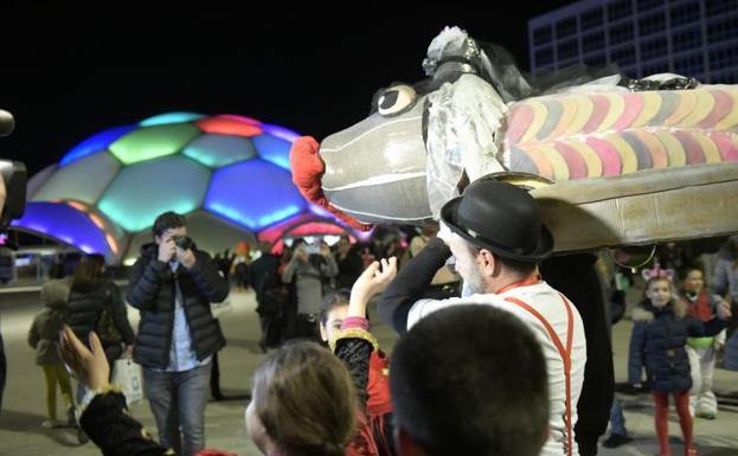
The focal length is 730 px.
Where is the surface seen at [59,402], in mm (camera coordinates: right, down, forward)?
(-2950, 1661, 7004)

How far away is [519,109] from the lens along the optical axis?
2828mm

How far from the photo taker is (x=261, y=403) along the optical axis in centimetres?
152

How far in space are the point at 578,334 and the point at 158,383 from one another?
277 cm

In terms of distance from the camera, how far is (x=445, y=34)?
297cm

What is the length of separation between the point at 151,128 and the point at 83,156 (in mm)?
2466

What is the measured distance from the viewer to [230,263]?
2134 cm

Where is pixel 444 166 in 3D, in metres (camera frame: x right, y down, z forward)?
(0.29, -0.23, 2.76)

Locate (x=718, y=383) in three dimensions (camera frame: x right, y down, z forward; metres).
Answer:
(3.17, 1.41, 6.66)

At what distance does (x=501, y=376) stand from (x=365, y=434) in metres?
1.01

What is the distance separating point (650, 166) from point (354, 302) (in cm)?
114

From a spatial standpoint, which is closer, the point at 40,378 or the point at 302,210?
the point at 40,378

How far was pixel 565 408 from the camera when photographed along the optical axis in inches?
74.5

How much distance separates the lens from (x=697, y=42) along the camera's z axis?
66188 millimetres

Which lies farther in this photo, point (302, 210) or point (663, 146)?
point (302, 210)

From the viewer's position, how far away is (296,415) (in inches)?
58.0

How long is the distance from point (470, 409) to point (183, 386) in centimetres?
318

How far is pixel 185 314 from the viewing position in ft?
13.5

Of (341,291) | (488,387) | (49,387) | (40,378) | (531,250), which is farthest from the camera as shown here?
(40,378)

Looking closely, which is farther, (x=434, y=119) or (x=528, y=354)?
(x=434, y=119)

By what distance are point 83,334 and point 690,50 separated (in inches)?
2786

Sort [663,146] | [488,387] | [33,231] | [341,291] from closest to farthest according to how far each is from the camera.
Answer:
1. [488,387]
2. [663,146]
3. [341,291]
4. [33,231]

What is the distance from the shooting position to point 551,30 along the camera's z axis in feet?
260
